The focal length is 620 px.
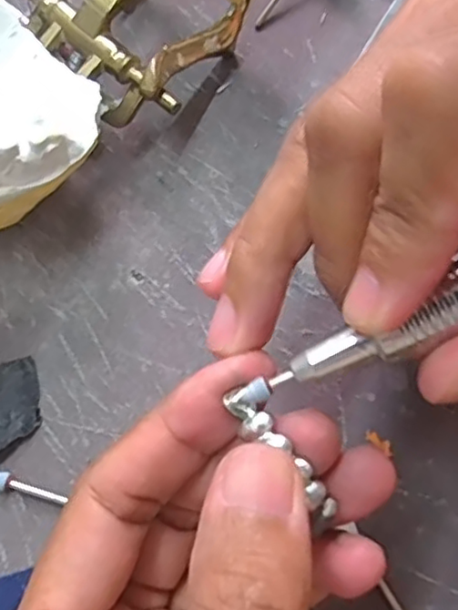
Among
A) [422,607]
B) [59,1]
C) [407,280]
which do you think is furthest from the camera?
[59,1]

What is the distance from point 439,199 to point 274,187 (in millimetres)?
40

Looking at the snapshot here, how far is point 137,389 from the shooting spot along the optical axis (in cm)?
18.6

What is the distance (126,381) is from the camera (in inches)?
7.34

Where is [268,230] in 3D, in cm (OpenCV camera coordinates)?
(0.8, -1.6, 12.9)

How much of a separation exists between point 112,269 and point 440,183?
120 mm

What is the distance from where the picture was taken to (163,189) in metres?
0.205

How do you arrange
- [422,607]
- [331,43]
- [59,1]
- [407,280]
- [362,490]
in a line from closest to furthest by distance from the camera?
1. [407,280]
2. [362,490]
3. [422,607]
4. [59,1]
5. [331,43]

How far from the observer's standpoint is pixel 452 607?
0.171 metres

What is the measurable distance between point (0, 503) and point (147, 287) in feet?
0.239

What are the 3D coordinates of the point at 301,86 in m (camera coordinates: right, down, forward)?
(0.026, -0.078, 0.217)

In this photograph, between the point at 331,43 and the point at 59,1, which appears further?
the point at 331,43

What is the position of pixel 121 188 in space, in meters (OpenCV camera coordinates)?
(-0.036, -0.039, 0.204)

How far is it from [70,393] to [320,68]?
14.1cm

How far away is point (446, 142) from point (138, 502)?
3.60 inches

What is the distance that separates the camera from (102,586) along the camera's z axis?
128mm

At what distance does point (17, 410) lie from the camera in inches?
7.08

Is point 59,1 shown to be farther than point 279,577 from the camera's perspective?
Yes

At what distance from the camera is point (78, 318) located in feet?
0.627

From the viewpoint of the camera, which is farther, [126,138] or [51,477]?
[126,138]

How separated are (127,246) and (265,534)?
11.1cm

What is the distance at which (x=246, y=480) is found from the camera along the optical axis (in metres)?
0.117

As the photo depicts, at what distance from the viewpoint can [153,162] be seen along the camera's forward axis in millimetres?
208
